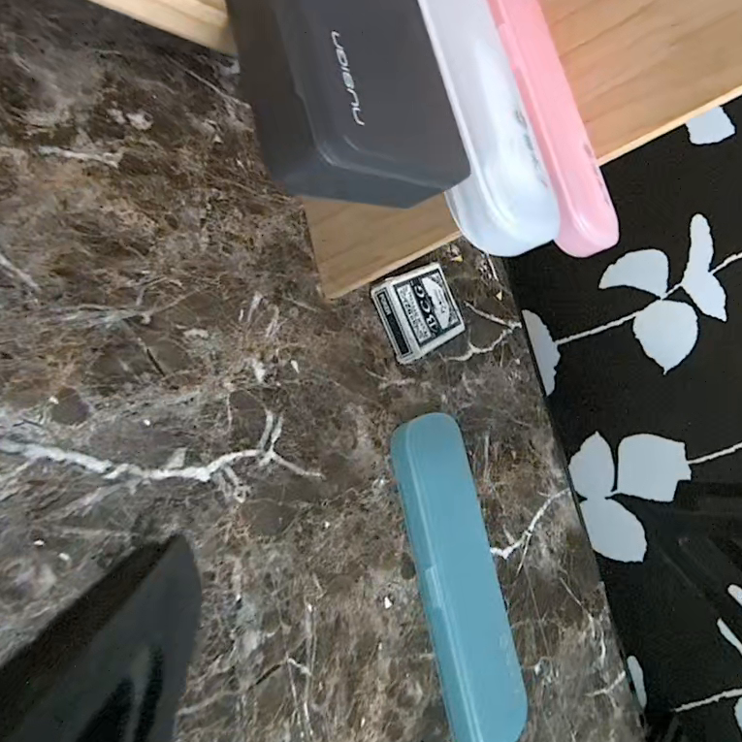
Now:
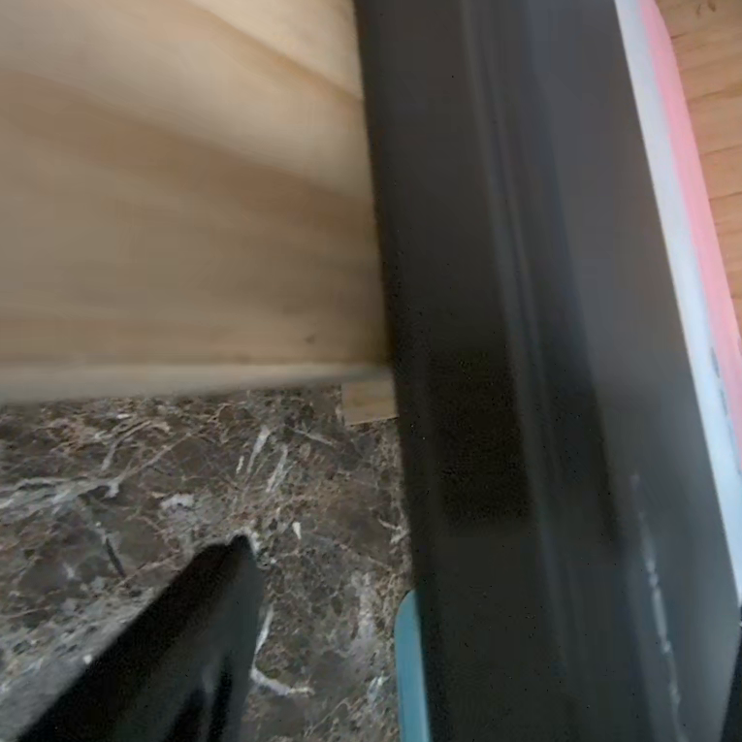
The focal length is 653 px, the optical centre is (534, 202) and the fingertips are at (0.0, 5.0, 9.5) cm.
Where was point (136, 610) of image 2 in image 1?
[176, 398]
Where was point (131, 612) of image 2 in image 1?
[172, 399]
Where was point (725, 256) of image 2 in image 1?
[578, 92]
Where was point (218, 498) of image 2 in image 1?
[227, 335]
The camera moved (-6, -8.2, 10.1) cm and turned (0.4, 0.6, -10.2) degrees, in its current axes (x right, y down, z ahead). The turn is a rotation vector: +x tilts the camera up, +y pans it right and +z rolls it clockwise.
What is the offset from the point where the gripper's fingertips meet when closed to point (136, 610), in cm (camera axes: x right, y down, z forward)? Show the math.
Match in image 1: (176, 398)
Lens distortion: small
With the camera's turn undone = (176, 398) rotated by (-0.4, -0.6, 10.2) degrees = (137, 336)
Disparity in y = 336 - 610 = -274 px
Pixels from centre = 336 - 202 = 134 px
Depth = (focal length * move down - pixels from centre * move ahead) / disparity = (653 * (-8.2) - 134 * 10.1) / (-274) = (-5354.6 - 1353.4) / (-274) = -6708 / (-274) = 24.5 cm
Right of the camera ~ -15.0 cm
Down from the camera ~ 14.4 cm
From the fingertips = (right, down, depth) - fingertips = (-15.0, 14.4, 24.5) - (0.0, 5.0, 9.5) = (-15.0, 9.4, 15.0) cm
Is that point where the fingertips would close? no
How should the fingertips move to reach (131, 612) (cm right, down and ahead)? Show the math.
Match in image 1: (172, 399)
Lens distortion: small
With the camera's turn undone = (172, 399) rotated by (-0.4, -0.6, 10.2) degrees = (132, 337)
Disparity in y = 337 - 612 = -275 px
Pixels from centre = 337 - 202 = 135 px
Depth = (focal length * move down - pixels from centre * move ahead) / disparity = (653 * (-8.2) - 135 * 10.1) / (-275) = (-5354.6 - 1363.5) / (-275) = -6718.1 / (-275) = 24.4 cm
Right of the camera ~ -15.1 cm
Down from the camera ~ 14.4 cm
From the fingertips = (right, down, depth) - fingertips = (-15.1, 14.4, 24.4) - (0.0, 5.0, 9.5) = (-15.1, 9.4, 14.9) cm
Is that point where the fingertips would close? no
